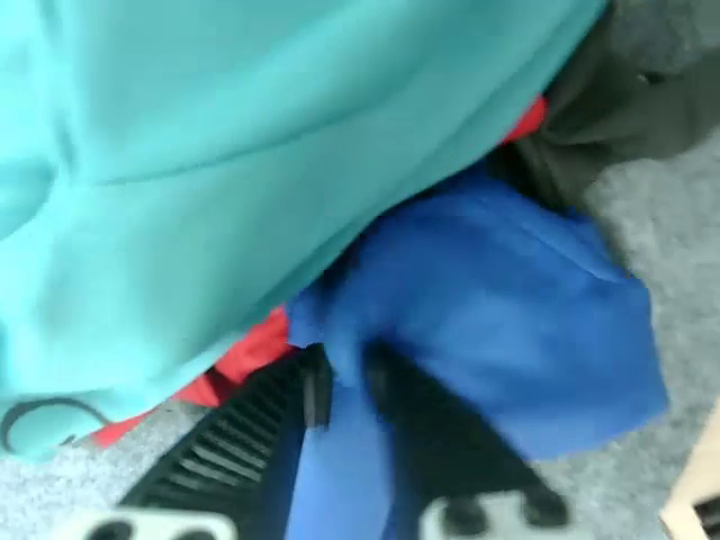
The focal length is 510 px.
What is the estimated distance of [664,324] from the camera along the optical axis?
19.1 centimetres

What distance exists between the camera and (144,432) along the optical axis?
221mm

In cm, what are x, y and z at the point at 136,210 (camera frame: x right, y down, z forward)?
(-3.3, -0.9, 7.6)

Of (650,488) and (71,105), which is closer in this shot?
(71,105)

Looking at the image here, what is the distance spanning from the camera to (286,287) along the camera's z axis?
10.7cm

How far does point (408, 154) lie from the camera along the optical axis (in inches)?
3.78

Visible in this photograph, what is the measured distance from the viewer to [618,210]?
0.575 ft

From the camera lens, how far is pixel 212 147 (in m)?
0.074

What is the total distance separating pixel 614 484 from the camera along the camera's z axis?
219mm

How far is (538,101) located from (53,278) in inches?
4.29

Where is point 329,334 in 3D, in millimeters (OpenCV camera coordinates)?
(-8, 16, 131)

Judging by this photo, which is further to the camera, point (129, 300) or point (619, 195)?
point (619, 195)

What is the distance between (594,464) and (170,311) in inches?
7.83

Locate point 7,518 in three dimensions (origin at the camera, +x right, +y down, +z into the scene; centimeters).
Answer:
(-16.9, 11.9, 24.3)

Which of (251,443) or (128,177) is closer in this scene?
(128,177)

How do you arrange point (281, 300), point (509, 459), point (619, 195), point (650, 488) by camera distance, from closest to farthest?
point (509, 459) → point (281, 300) → point (619, 195) → point (650, 488)

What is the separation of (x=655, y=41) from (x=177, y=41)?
150 millimetres

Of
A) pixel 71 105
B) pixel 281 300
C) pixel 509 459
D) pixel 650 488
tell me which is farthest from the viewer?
pixel 650 488

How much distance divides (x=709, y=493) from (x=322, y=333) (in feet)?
0.658

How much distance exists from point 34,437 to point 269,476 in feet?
0.242

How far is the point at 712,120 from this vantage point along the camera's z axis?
126mm

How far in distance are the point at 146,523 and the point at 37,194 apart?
5.1cm

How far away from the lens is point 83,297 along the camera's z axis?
0.081 meters
